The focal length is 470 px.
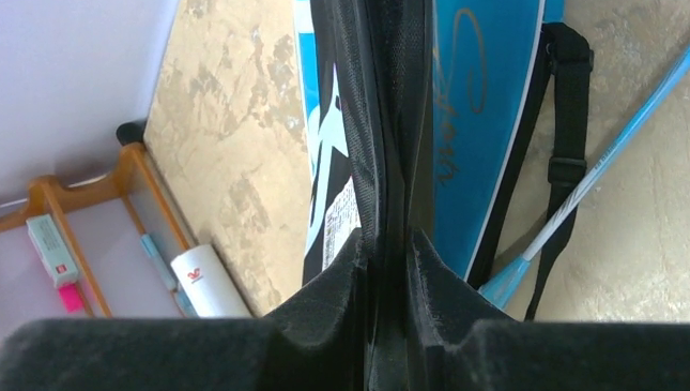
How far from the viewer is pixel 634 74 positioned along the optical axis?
246 millimetres

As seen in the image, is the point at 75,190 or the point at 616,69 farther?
the point at 75,190

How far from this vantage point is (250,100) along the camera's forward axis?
1.813 feet

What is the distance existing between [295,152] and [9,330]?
617 millimetres

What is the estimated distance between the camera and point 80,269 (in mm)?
766

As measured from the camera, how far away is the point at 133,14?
2.033 feet

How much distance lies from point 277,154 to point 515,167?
1.001 ft

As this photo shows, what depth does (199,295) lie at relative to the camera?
28.03 inches

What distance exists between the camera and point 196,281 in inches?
28.11

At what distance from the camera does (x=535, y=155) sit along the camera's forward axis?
0.30m

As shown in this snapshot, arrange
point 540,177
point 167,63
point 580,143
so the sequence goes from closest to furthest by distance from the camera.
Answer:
point 580,143 → point 540,177 → point 167,63

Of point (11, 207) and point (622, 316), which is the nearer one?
point (622, 316)

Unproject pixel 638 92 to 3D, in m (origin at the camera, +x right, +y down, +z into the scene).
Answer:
(0.167, -0.059, 0.248)

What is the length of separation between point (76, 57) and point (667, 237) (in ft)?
2.27

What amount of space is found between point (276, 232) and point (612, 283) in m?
0.41

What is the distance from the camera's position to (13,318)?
31.81 inches

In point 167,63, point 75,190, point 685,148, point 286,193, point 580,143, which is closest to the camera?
point 685,148

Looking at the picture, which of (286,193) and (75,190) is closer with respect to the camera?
(286,193)

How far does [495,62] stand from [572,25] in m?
0.05

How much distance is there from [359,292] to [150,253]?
0.91m

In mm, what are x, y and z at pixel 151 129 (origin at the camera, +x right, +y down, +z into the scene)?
(-319, -111, 805)

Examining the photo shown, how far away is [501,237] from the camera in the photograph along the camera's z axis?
34.2 cm

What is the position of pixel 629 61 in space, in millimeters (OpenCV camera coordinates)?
(162, -76, 247)
